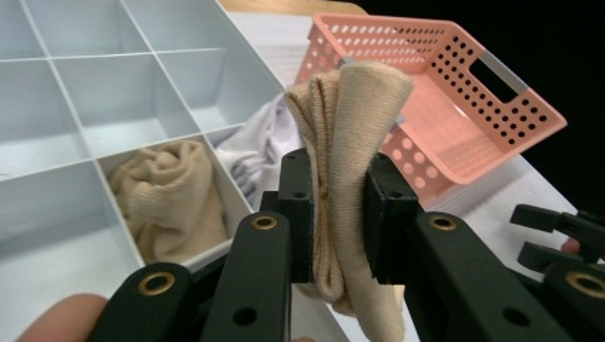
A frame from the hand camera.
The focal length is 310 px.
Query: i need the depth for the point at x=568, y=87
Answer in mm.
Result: 493
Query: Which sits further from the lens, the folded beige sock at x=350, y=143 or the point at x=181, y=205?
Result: point at x=181, y=205
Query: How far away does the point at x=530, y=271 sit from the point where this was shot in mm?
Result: 324
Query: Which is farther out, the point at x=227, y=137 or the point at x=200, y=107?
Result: point at x=200, y=107
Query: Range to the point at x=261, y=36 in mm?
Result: 394
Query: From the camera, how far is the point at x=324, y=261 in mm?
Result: 97
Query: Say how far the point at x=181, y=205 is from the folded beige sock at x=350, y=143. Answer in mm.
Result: 101
